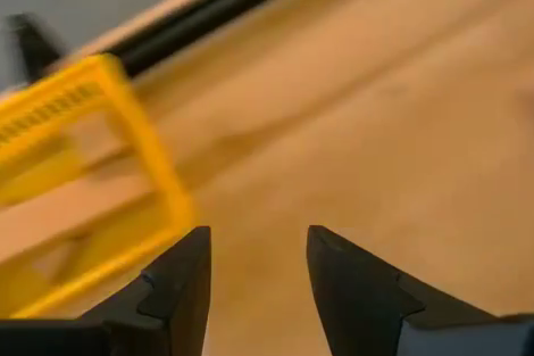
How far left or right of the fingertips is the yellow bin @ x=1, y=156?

0.153 metres left.

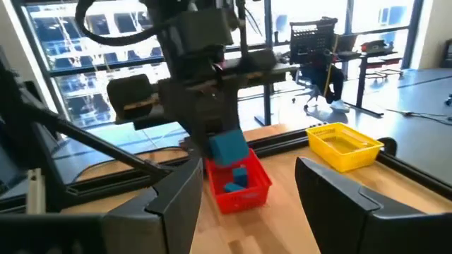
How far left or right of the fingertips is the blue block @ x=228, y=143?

0.013 metres left.

